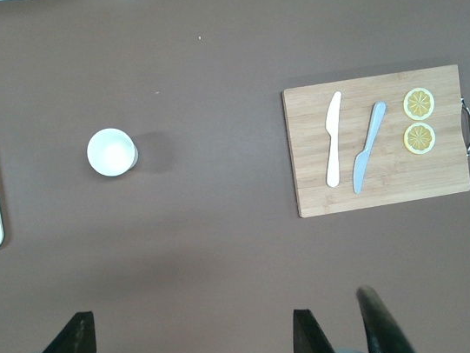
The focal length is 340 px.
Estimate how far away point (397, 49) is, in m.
0.62
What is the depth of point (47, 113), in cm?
61.5
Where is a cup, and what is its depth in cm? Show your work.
Location: (112, 152)
Endpoints: (91, 165), (131, 139)
Size in the image = √((131 - 91)² + (165 - 139)²) = 48 px
Real size ≈ 7.7 cm
Distance = focal length × real size / size in the image = 340 × 7.7 / 48 = 54.5 cm
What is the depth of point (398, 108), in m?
0.63
